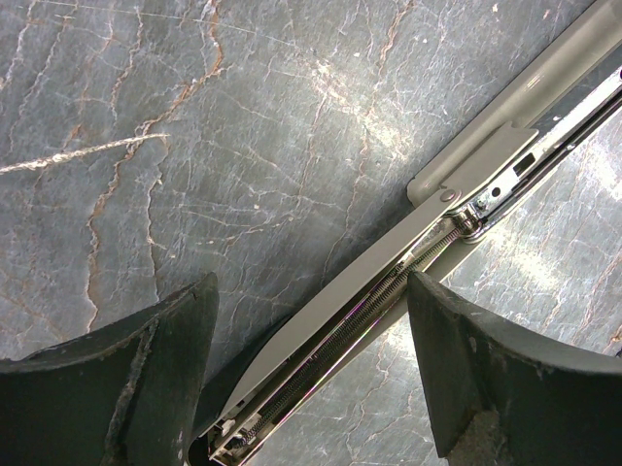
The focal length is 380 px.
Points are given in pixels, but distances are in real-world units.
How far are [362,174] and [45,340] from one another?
13.8cm

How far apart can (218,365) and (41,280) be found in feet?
0.245

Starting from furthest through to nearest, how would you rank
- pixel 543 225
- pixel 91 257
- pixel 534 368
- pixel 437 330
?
1. pixel 543 225
2. pixel 91 257
3. pixel 437 330
4. pixel 534 368

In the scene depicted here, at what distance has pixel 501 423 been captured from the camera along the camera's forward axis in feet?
0.242

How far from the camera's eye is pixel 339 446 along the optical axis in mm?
199

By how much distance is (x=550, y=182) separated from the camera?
0.187 metres

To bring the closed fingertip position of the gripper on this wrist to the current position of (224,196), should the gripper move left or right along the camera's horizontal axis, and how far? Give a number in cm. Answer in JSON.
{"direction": "left", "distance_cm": 3.2}

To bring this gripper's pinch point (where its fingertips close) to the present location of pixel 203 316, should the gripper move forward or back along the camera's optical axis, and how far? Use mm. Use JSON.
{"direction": "back", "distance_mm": 19}

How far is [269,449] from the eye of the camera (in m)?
0.186

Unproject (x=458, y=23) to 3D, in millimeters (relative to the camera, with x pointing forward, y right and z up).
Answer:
(150, 56, 84)

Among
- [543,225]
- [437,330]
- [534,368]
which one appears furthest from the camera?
[543,225]

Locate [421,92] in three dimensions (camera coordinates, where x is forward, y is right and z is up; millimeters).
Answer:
(154, 42, 57)

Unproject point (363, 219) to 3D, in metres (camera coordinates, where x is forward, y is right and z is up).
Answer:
(0.164, 0.020, 0.006)

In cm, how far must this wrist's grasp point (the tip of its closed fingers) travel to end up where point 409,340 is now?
7.3

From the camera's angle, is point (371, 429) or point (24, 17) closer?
point (24, 17)

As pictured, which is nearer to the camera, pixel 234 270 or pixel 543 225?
pixel 234 270

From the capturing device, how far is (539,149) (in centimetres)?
14.4

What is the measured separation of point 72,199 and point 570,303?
0.827ft

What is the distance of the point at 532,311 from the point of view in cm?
21.0

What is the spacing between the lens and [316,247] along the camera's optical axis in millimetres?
161

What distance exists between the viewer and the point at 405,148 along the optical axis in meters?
0.159

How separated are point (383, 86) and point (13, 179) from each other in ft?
0.440

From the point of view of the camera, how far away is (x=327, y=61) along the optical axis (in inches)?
5.53

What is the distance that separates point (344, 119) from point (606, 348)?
0.228 m

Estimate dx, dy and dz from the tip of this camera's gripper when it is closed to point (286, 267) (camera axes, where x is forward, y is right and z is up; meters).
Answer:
(0.011, -0.011, 0.005)

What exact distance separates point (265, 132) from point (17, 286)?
104 mm

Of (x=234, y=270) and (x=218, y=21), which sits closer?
(x=218, y=21)
